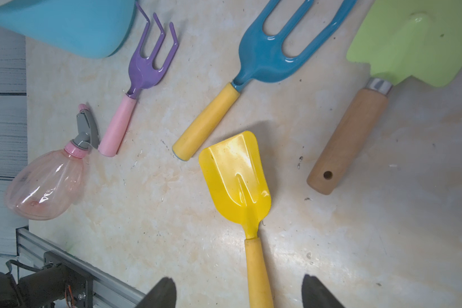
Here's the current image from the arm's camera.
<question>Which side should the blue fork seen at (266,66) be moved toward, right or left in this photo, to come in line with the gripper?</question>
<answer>left</answer>
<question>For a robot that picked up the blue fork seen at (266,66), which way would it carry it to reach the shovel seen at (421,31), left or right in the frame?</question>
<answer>right</answer>
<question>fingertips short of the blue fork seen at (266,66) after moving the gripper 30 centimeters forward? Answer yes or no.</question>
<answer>no</answer>
